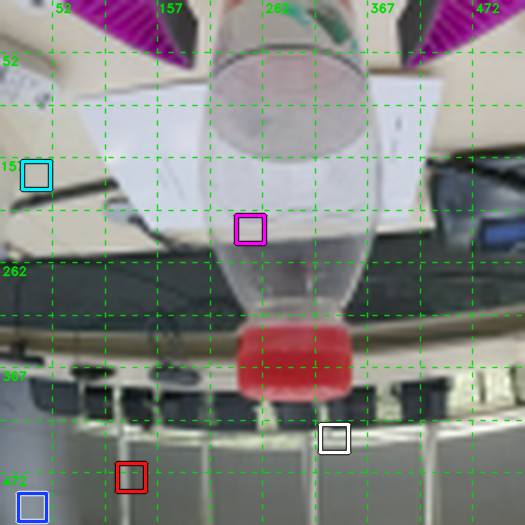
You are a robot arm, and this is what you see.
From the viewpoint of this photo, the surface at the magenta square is 0.12 metres away.
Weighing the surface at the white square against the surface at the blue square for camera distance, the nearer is the surface at the blue square.
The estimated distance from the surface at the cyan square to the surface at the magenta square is 0.40 metres.
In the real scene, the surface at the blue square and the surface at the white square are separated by 3.38 metres, point to point.
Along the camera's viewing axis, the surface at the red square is 5.26 metres out.
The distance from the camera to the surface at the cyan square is 0.42 metres.
